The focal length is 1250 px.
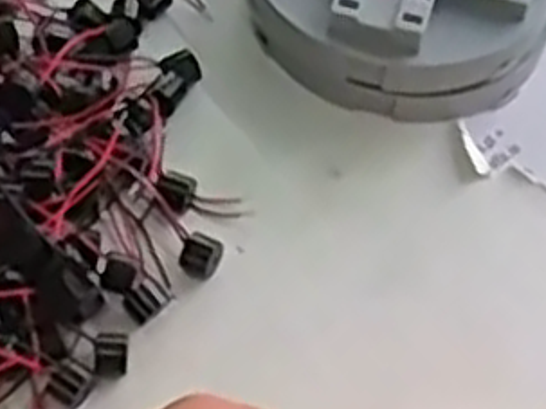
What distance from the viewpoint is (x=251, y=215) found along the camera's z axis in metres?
0.39

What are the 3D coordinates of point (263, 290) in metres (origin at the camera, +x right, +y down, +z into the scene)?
(-0.003, 0.026, 0.373)

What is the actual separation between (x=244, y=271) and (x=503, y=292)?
79 mm

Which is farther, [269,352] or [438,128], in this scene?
[438,128]

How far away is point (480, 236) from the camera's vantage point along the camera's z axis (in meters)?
0.39

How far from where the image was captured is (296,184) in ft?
1.29

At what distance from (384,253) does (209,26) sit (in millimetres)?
101

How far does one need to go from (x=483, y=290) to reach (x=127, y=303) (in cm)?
10.7

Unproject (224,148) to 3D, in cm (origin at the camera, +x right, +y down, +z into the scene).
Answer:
(-1.6, -1.8, 39.8)

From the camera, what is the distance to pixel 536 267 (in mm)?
385

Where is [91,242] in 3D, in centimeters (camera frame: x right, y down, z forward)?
(-5.3, 1.1, 36.6)

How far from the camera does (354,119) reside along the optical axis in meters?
0.41

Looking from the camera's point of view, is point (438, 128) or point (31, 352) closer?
point (31, 352)

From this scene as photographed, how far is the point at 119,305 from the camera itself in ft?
1.19

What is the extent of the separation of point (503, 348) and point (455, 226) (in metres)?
0.04

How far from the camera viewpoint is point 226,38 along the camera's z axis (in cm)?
42.0

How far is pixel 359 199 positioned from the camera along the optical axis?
39.2 cm

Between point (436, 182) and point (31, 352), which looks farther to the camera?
point (436, 182)

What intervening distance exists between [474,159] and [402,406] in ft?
0.29

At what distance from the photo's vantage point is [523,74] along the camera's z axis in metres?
0.42

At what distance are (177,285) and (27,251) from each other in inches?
1.90
